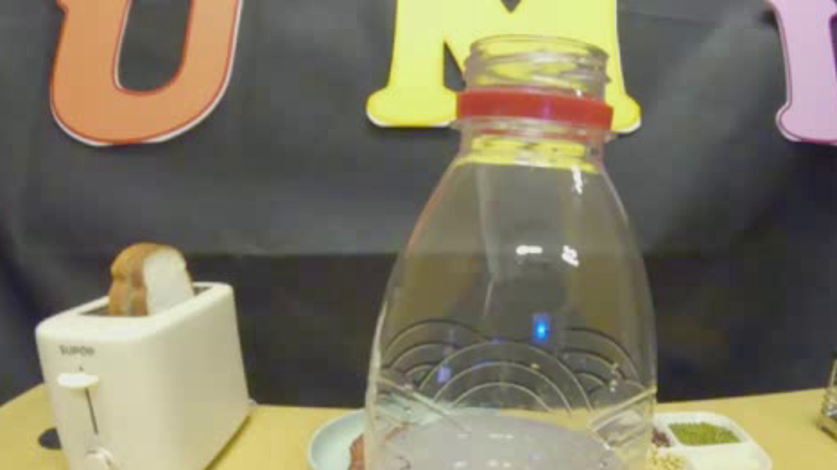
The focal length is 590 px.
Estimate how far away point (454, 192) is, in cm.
10.9
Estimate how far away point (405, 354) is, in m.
0.11
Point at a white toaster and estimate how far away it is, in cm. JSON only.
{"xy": [140, 374], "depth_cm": 38.0}
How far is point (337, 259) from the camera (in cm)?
65.4
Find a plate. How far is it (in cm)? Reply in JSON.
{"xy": [332, 440], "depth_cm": 51.9}
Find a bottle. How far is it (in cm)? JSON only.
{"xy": [515, 323], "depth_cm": 10.1}
